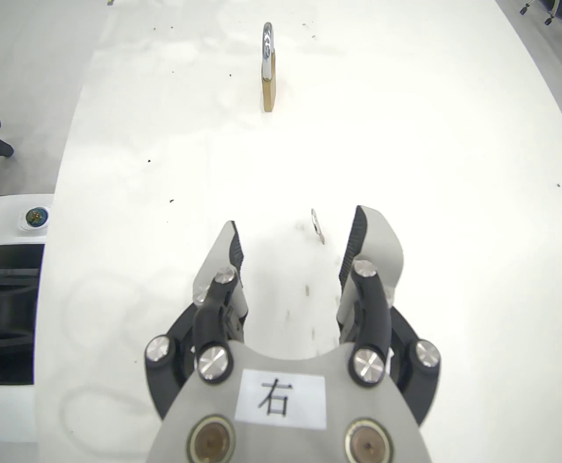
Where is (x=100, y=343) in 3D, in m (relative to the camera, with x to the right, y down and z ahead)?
(-0.137, 0.093, 0.145)

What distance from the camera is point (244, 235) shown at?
171 mm

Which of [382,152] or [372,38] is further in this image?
[372,38]

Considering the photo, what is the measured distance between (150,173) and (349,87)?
21.5cm

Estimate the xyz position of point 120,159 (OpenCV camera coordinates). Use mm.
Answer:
(-150, -56, 187)

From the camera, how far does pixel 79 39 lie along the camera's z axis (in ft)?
0.78

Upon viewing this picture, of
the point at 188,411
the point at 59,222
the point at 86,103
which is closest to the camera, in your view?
the point at 188,411

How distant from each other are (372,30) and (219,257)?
12.87 inches

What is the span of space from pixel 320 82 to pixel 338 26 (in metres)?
0.10

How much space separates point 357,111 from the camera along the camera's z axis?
0.688 feet

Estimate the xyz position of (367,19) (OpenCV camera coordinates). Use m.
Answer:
(0.109, -0.259, 0.253)

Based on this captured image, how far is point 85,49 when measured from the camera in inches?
9.07

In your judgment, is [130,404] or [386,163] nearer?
[130,404]

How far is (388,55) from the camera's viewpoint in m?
0.23

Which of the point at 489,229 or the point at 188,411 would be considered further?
the point at 489,229

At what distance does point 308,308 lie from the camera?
157 mm

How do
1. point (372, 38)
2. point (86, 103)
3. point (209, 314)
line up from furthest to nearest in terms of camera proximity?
point (372, 38) > point (86, 103) > point (209, 314)

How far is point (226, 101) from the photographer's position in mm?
208

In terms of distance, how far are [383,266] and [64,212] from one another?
252 millimetres

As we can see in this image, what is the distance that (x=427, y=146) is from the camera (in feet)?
0.66

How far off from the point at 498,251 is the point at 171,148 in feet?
1.02

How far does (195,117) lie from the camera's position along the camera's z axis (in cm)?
20.1

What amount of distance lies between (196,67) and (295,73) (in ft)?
0.35
